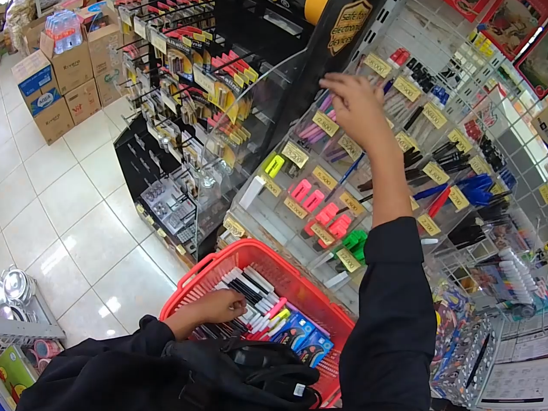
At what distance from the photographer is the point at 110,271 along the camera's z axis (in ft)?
4.08

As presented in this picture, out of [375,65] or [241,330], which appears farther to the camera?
[241,330]

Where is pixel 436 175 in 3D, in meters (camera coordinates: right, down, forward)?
(0.310, -0.058, 0.438)

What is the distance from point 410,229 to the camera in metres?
0.34

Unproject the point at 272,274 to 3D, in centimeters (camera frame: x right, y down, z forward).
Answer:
(-0.3, 17.4, 65.7)

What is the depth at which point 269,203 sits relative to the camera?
0.60m

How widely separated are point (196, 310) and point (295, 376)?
22.6 cm

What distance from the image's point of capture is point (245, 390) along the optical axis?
292 mm

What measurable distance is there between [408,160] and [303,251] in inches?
12.28

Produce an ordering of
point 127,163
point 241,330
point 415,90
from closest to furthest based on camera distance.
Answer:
point 415,90 → point 241,330 → point 127,163

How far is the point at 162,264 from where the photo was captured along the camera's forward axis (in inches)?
53.84

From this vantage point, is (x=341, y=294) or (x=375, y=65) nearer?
(x=375, y=65)

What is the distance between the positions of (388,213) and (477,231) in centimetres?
28.3

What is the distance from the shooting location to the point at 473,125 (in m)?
0.41

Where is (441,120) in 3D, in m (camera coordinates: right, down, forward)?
(0.321, -0.164, 0.418)

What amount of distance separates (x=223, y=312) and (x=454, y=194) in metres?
0.52

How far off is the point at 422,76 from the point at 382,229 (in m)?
0.33

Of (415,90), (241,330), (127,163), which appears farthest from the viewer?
(127,163)

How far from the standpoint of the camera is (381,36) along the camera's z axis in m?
0.44

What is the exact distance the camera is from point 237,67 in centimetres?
40.8

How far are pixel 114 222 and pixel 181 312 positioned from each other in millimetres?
1186

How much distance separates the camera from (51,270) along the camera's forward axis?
1144 mm
